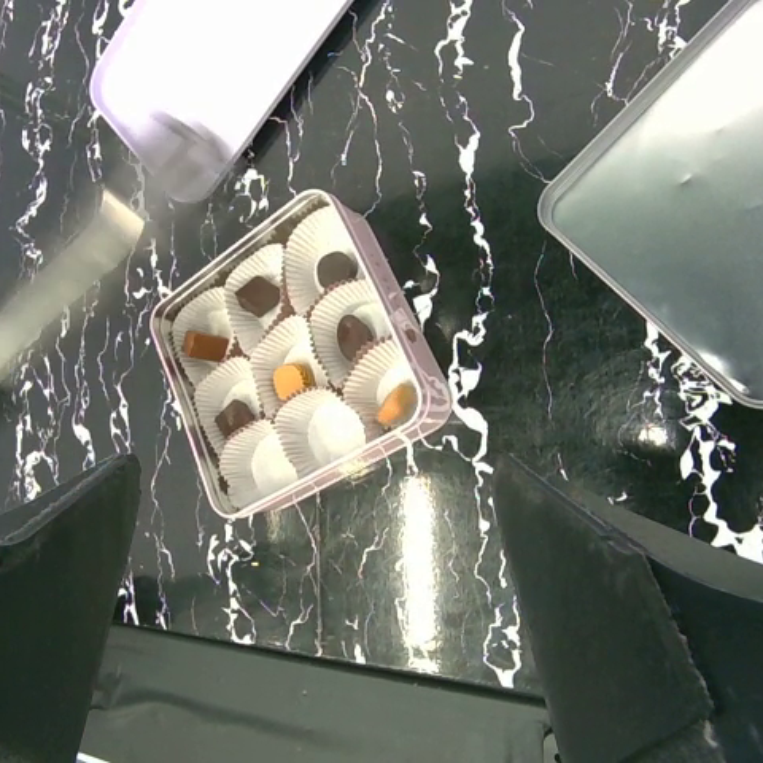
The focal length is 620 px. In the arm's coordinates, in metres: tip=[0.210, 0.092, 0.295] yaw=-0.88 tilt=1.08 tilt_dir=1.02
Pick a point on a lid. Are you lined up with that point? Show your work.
Lid: pixel (690, 205)
Spot straight below the gripper: (549, 463)
Gap right in the picture ≈ 0.088 m
Gap up in the picture ≈ 0.149 m
Picture right, in the arm's axes = (cos(yaw), sin(yaw)) = (cos(-0.88), sin(-0.88)) = (0.637, -0.771)
Picture up, in the arm's axes = (-sin(yaw), cos(yaw)) = (0.771, 0.637)
Move = gap right × picture right + gap up × picture up = 0.088 × (0.637, -0.771) + 0.149 × (0.771, 0.637) = (0.171, 0.027) m
Goal = tip + move = (0.210, 0.092) + (0.171, 0.027) = (0.381, 0.119) m
Distance to move = √(0.171² + 0.027²) = 0.173 m
Lined up (within 0.02 m)? 0.173 ≥ 0.02, so no
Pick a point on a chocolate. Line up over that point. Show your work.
Chocolate: pixel (337, 269)
Spot straight below the gripper: (549, 463)
Gap right in the picture ≈ -0.136 m
Gap up in the picture ≈ 0.141 m
Picture right, in the arm's axes = (cos(yaw), sin(yaw)) = (cos(-0.88), sin(-0.88)) = (0.637, -0.771)
Picture up, in the arm's axes = (-sin(yaw), cos(yaw)) = (0.771, 0.637)
Move = gap right × picture right + gap up × picture up = -0.136 × (0.637, -0.771) + 0.141 × (0.771, 0.637) = (0.022, 0.195) m
Goal = tip + move = (0.210, 0.092) + (0.022, 0.195) = (0.232, 0.287) m
Distance to move = √(0.022² + 0.195²) = 0.196 m
Lined up before the move (within 0.02 m)? 0.196 ≥ 0.02, so no
